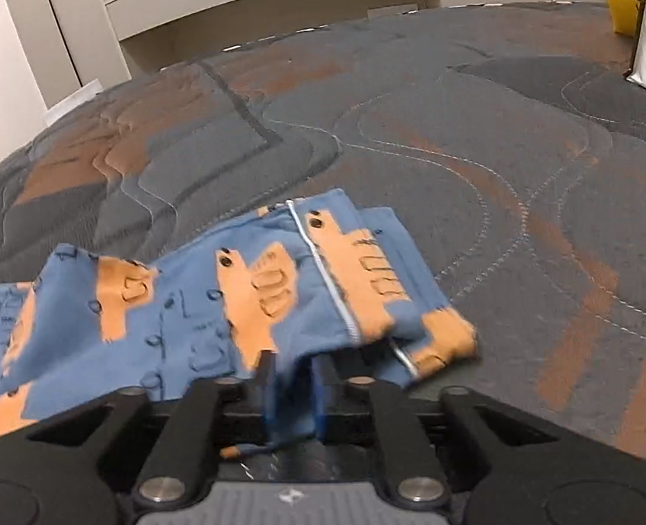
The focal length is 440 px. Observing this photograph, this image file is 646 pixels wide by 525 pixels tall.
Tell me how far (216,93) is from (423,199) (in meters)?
0.56

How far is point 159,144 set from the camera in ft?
1.86

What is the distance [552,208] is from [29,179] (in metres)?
0.78

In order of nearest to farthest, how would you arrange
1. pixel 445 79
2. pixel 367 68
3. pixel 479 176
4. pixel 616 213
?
pixel 616 213 → pixel 479 176 → pixel 445 79 → pixel 367 68

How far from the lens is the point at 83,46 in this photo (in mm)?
1688

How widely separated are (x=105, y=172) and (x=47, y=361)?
40.2 cm

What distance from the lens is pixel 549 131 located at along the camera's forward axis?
352 millimetres

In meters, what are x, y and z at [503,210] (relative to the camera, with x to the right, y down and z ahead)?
(0.120, -0.034, 0.273)

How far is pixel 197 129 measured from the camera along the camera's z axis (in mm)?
576

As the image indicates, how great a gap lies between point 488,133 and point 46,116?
1335mm

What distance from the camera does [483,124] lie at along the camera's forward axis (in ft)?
1.27

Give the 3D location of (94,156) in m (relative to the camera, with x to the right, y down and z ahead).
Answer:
(-0.360, -0.169, 0.619)

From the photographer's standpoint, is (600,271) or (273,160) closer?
(600,271)

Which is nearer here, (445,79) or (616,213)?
(616,213)

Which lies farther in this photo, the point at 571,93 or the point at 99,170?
the point at 99,170

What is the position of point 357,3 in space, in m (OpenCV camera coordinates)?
(0.190, -1.268, 1.896)

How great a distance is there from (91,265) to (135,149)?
0.40 meters

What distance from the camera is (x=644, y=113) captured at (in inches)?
13.69

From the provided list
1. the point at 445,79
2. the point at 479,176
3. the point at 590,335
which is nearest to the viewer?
the point at 590,335

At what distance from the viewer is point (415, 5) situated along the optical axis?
1.91 metres

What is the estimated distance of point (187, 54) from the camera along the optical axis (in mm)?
2096

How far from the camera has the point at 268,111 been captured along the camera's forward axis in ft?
1.83

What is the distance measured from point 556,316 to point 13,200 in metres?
0.72
